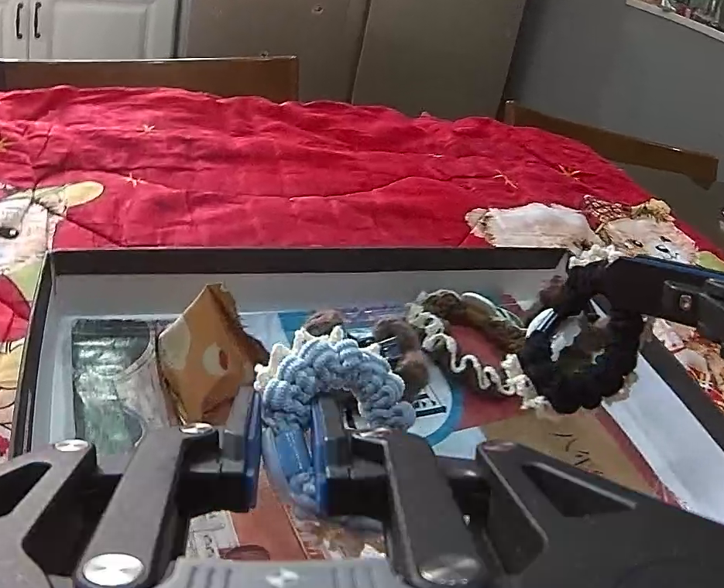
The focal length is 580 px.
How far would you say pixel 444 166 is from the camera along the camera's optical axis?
1.806ft

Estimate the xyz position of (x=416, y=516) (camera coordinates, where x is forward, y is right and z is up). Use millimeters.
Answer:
(76, 8, -31)

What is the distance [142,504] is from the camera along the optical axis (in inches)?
2.85

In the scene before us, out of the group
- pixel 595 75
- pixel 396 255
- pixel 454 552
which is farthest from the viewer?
pixel 595 75

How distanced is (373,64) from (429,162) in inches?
39.07

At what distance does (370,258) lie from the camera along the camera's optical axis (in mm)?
319

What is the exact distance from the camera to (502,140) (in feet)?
2.211

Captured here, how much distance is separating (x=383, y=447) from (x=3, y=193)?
1.195 feet

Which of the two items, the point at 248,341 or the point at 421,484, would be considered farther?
the point at 248,341

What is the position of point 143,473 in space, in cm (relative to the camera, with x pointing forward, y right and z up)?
(8.1, -3.3, -2.8)

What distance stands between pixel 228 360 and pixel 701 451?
250 mm

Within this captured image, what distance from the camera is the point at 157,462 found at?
86 mm

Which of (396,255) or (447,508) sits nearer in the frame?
(447,508)

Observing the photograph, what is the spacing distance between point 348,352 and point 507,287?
221 mm

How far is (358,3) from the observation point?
1.321 metres

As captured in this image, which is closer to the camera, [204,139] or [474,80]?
[204,139]

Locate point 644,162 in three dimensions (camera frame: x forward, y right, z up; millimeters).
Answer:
(894, 494, 216)

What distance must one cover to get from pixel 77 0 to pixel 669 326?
5.530 feet

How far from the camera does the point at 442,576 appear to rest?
61 millimetres

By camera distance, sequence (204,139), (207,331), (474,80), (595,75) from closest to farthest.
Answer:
(207,331) → (204,139) → (595,75) → (474,80)

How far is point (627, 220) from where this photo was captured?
1.794 ft

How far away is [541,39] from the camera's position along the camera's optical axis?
149.1cm

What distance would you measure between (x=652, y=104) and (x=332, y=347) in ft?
4.281
